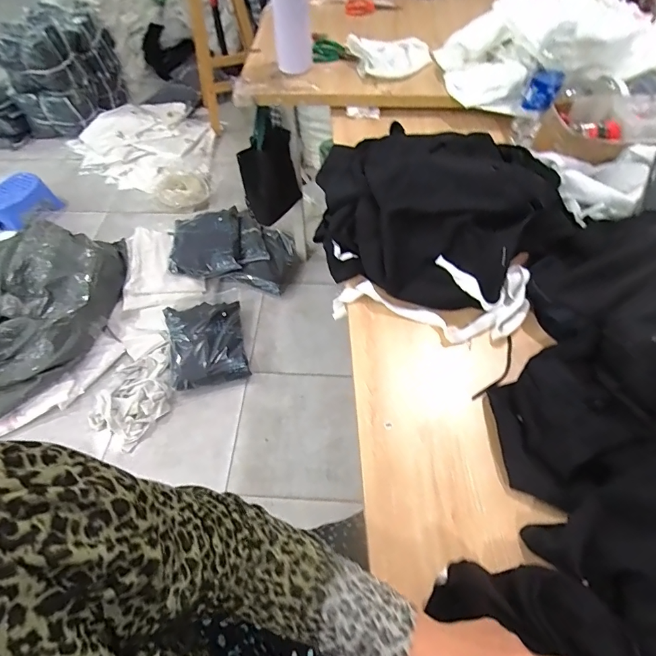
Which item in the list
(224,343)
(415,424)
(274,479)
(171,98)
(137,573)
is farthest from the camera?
(171,98)

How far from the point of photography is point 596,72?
0.799 m

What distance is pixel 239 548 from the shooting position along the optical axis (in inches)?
12.77

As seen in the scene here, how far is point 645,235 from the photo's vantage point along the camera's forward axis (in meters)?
0.566

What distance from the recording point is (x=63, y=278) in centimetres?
128.2

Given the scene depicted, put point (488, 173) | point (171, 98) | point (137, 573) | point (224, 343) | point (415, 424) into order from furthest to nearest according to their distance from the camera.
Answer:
1. point (171, 98)
2. point (224, 343)
3. point (488, 173)
4. point (415, 424)
5. point (137, 573)

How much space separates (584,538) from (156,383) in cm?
122.6

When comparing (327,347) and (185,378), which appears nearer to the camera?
(185,378)

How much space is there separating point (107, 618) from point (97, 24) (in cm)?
283.1

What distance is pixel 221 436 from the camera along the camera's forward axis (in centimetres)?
129.5

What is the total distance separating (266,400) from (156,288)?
1.942 ft

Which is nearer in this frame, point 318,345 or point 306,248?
point 318,345

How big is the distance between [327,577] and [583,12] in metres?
1.056

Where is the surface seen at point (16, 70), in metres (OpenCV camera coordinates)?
(-1.367, -1.130, 1.799)

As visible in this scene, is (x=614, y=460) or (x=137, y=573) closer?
(x=137, y=573)

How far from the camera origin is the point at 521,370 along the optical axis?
0.552 metres

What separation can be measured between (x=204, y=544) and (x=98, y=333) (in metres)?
1.352

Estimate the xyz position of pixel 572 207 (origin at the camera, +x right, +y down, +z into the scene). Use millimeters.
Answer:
(399, -197, 670)

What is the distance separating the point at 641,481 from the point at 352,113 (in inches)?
33.90

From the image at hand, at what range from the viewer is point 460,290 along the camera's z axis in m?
0.591

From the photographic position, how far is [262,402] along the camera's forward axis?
1323 mm

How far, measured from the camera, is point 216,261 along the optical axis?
4.980 ft

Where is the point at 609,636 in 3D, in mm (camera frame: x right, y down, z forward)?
(250, 274, 364)
